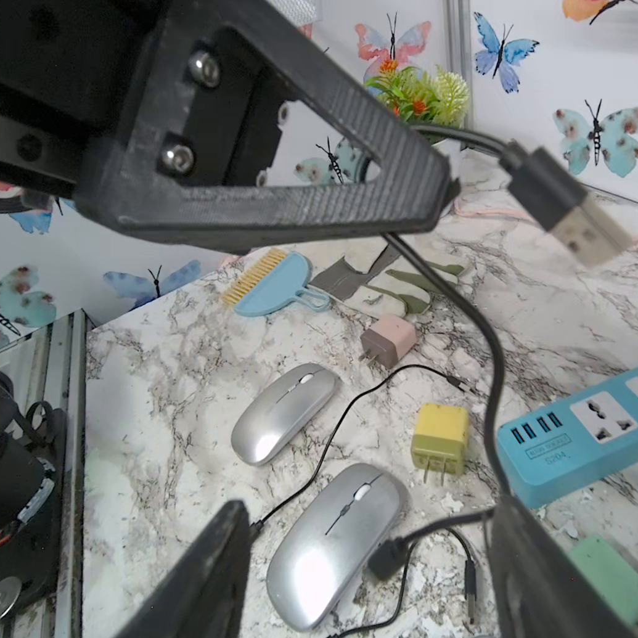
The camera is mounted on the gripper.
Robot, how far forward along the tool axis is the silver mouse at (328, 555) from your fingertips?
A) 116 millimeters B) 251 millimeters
A
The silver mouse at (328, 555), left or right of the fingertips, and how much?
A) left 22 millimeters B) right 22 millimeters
A
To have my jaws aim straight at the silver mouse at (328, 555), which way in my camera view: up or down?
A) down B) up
A
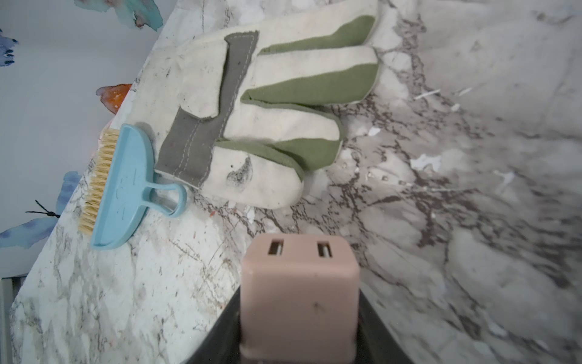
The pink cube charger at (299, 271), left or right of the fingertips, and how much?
Right 2 millimeters.
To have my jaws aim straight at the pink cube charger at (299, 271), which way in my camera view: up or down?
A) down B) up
B
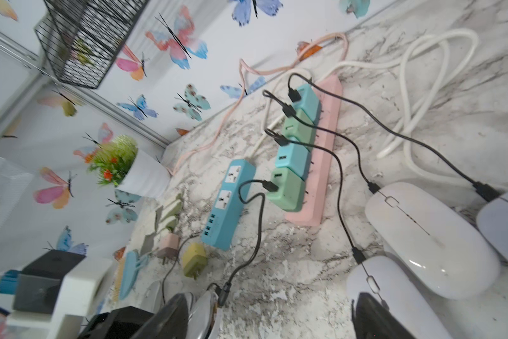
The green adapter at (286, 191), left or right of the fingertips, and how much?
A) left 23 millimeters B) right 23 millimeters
B
